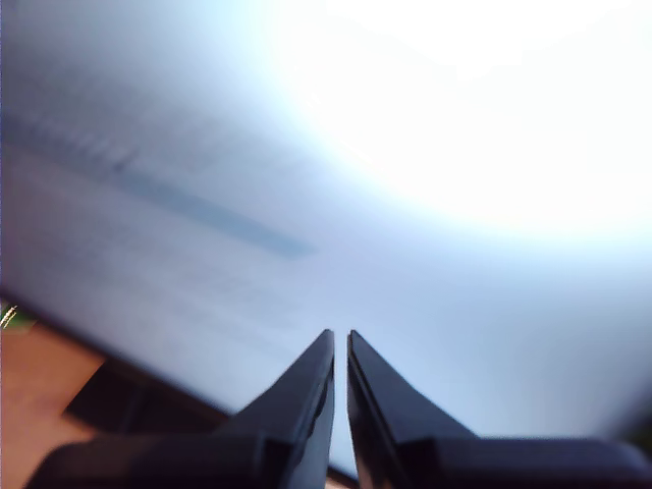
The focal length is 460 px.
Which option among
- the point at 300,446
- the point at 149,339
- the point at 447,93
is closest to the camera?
the point at 300,446

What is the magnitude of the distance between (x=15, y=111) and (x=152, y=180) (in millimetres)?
77

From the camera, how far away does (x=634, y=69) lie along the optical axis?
4.41 inches

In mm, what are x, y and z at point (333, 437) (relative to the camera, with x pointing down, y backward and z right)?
(120, -289, 1)

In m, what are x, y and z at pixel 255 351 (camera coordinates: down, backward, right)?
(0.061, -0.261, -0.043)

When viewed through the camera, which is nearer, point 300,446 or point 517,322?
point 300,446

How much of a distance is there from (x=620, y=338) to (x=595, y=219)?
0.158 ft

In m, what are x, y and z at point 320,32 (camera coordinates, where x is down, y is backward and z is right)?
(-0.062, -0.135, -0.003)

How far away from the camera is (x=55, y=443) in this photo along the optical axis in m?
0.42

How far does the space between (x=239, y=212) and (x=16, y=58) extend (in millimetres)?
112

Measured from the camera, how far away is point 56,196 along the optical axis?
0.25 meters

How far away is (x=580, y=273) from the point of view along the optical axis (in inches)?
5.82

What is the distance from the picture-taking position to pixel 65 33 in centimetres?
17.3

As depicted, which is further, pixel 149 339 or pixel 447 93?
pixel 149 339

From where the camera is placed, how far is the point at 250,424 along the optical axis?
0.08m

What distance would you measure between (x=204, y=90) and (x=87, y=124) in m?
0.07

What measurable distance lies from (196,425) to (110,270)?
228 mm

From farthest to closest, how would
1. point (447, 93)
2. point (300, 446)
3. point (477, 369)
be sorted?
point (477, 369) > point (447, 93) > point (300, 446)

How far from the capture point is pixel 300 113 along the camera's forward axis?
153 millimetres

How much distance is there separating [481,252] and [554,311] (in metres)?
0.03

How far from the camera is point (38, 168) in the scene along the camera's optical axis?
0.24m

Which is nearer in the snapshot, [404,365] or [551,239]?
[551,239]

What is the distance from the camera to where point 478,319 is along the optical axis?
17.6 cm
